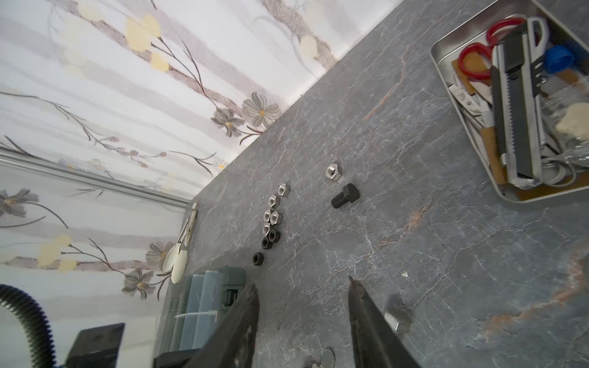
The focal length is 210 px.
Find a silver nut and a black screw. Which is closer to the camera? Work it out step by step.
Silver nut: at (334, 171), depth ≈ 34.2 cm
Black screw: at (350, 194), depth ≈ 28.4 cm
Comparison: 28.4 < 34.2
Closer: black screw
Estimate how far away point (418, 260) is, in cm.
22.2
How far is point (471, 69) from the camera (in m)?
0.239
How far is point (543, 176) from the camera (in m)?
0.167
